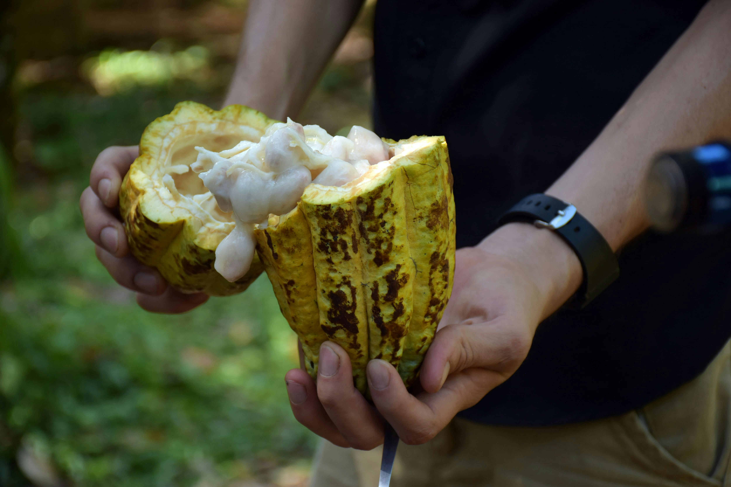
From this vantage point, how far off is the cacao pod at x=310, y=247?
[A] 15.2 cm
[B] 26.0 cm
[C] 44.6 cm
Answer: C
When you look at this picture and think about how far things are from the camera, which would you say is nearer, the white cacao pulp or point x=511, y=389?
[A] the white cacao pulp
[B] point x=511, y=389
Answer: A
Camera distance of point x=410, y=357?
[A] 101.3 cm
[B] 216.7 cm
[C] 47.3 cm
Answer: C
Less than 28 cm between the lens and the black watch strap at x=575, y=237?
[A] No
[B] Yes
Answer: A
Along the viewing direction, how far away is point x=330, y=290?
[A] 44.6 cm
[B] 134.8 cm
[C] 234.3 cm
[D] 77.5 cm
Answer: A
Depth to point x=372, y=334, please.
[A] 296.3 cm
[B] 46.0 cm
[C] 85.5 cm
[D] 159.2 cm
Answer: B
